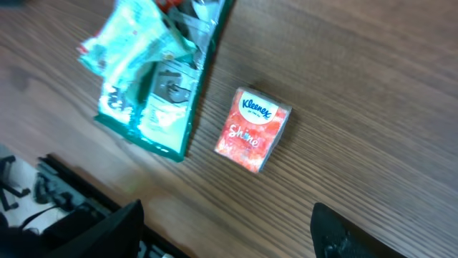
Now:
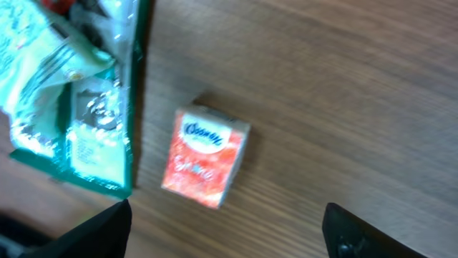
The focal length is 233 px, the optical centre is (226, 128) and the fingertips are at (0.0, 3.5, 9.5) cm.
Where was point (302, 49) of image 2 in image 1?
[339, 51]
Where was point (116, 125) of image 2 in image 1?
[184, 99]
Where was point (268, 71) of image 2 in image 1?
[310, 67]
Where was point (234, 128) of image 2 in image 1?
[280, 107]
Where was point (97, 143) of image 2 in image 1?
[165, 114]
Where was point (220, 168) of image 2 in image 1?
[265, 137]
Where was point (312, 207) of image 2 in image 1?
[335, 184]
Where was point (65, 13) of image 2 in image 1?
[166, 13]
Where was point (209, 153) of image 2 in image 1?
[258, 124]
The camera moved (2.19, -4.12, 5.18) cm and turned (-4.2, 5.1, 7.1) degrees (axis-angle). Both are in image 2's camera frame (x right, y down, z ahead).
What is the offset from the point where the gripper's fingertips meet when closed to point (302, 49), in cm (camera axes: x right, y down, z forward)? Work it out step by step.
Match in image 1: (339, 51)
Lens distortion: small
Corrected for the turn = (339, 51) rotated by (4.2, -5.1, -7.1) degrees = (306, 23)
Shift in y = 23 - 49 = -26 px
Pixels from centre = 23 - 128 = -105 px
Depth = (focal length × move down - pixels from centre × move ahead) / shift = (233 × (-4.12) - (-105) × 5.18) / (-26) = (-959.96 - (-543.9)) / (-26) = -416.06 / (-26) = 16.0 cm
Right of the camera = (x - centre x) × depth / focal length = (302 - 226) × 16.0 / 233 = 5.2 cm
Down from the camera = (y - centre y) × depth / focal length = (49 - 128) × 16.0 / 233 = -5.4 cm
From the fingertips = (right, down, depth) - fingertips = (5.2, -5.4, 16.0) - (0.0, 3.5, 9.5) = (5.2, -8.9, 6.5) cm
Between the fingers? no
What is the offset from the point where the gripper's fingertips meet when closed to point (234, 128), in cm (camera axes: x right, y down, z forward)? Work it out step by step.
Match in image 1: (280, 107)
Lens distortion: small
Corrected for the turn = (280, 107) rotated by (4.2, -5.1, -7.1) degrees = (255, 85)
Shift in y = 85 - 128 = -43 px
Pixels from centre = 85 - 128 = -43 px
Depth = (focal length × move down - pixels from centre × move ahead) / shift = (233 × (-4.12) - (-43) × 5.18) / (-43) = (-959.96 - (-222.74)) / (-43) = -737.22 / (-43) = 17.1 cm
Right of the camera = (x - centre x) × depth / focal length = (234 - 226) × 17.1 / 233 = 0.6 cm
Down from the camera = (y - centre y) × depth / focal length = (128 - 128) × 17.1 / 233 = 0.0 cm
From the fingertips = (right, down, depth) - fingertips = (0.6, 0.0, 17.1) - (0.0, 3.5, 9.5) = (0.6, -3.5, 7.6) cm
Between the fingers? no
